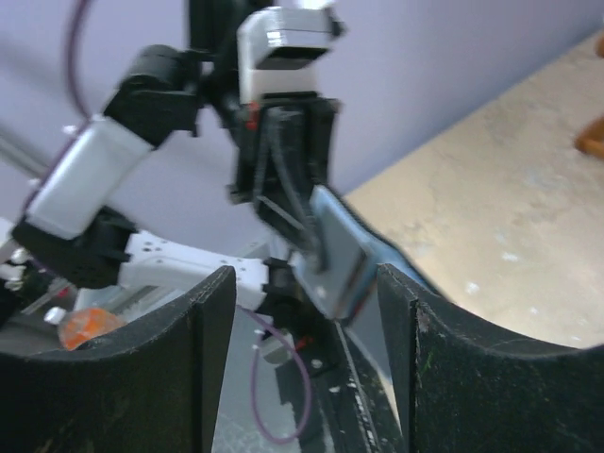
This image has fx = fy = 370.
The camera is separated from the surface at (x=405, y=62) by 69.3 cm.
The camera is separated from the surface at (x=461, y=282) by 55.3 cm.
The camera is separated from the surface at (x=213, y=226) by 83.6 cm.
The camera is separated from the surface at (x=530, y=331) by 46.4 cm.
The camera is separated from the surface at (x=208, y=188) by 77.1 cm.
